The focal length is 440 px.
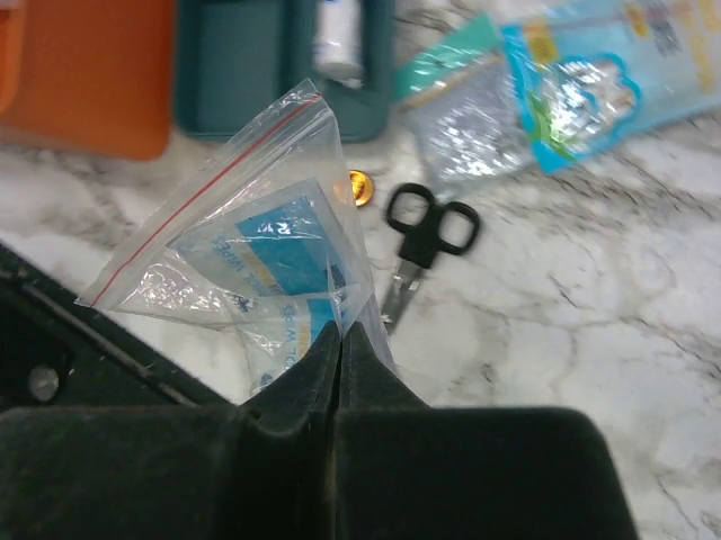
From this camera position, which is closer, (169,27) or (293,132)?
(293,132)

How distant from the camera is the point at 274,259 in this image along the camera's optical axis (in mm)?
140

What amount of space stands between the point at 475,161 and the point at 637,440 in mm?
199

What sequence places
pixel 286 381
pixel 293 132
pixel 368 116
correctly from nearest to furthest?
pixel 286 381 < pixel 293 132 < pixel 368 116

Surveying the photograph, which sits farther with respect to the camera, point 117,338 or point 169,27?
point 117,338

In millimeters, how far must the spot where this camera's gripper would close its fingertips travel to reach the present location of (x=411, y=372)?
166

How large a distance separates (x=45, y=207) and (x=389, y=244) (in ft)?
0.984

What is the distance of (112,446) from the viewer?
3.2 cm

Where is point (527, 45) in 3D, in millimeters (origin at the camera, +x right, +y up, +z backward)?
(99, 137, -264)

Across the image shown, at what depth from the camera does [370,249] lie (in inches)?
12.04

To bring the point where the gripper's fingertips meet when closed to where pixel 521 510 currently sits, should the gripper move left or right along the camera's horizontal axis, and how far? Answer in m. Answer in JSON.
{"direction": "right", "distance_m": 0.017}

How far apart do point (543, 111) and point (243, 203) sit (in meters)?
0.208

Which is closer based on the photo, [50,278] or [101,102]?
[101,102]

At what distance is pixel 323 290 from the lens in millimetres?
145

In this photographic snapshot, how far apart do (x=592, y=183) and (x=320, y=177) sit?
0.679ft

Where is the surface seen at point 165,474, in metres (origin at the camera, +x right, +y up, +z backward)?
(-0.014, -0.014, -0.031)

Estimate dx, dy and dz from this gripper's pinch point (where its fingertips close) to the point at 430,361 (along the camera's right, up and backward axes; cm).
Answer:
(5.2, -4.1, -15.0)

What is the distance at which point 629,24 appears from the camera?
248 millimetres

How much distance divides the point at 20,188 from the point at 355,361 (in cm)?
41.5

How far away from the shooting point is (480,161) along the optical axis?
268mm

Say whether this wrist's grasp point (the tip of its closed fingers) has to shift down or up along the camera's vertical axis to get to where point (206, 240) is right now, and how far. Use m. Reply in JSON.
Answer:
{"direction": "up", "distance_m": 0.030}

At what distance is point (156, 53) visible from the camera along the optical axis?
0.305m

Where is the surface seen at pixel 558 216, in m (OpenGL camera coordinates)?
(0.122, 0.035, -0.276)

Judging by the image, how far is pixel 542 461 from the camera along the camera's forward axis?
31 mm

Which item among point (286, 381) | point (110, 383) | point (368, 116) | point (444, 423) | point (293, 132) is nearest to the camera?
point (444, 423)

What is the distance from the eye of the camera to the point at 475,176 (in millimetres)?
270

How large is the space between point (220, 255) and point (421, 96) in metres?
0.201
